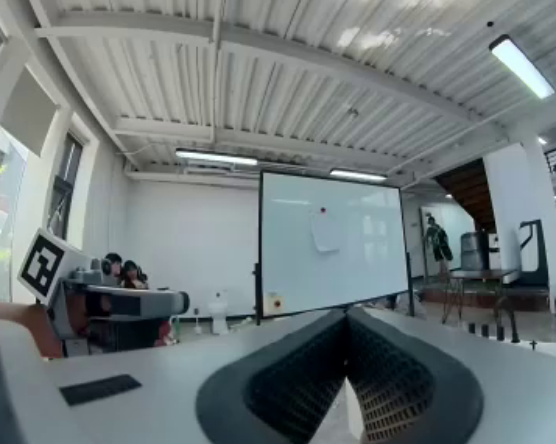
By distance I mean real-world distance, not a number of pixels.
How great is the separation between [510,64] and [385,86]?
116.5 cm

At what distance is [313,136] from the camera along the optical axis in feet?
11.069

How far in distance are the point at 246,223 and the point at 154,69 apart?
2846 millimetres

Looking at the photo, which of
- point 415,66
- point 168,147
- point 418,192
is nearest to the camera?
point 415,66

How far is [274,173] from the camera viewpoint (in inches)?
59.53

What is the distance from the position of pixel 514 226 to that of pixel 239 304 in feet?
16.429

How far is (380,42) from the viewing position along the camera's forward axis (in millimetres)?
1521

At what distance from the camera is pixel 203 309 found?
4.122 m

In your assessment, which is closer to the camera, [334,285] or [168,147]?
[334,285]

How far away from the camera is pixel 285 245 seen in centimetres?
147.5

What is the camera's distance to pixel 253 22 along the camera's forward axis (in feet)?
5.011

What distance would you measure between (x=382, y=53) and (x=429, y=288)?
4.383m

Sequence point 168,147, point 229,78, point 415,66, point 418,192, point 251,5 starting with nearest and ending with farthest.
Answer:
point 251,5
point 415,66
point 229,78
point 168,147
point 418,192

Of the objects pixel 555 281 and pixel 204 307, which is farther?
pixel 204 307

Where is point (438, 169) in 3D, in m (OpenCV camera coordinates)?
(3.129, -1.016, 3.830)

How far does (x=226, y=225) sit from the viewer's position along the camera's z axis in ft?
14.286

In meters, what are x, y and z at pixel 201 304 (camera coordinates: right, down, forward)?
(-1.339, 1.411, 4.128)

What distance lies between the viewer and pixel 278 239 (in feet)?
4.814

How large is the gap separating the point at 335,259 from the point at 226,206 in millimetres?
3163

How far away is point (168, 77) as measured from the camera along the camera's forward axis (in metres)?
2.207

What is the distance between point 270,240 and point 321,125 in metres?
2.238

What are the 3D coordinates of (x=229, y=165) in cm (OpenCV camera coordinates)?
(-90.8, -100.7, 436.5)

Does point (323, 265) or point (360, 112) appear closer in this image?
point (323, 265)
